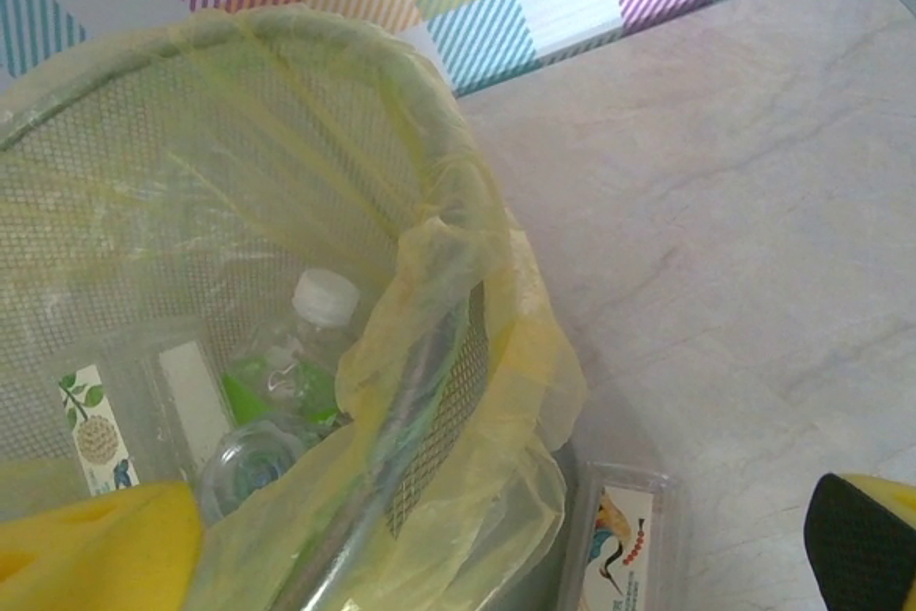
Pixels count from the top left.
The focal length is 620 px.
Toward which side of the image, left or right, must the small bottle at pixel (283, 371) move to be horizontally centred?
right
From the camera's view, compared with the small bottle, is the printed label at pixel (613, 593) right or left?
right
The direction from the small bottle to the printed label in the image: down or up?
down
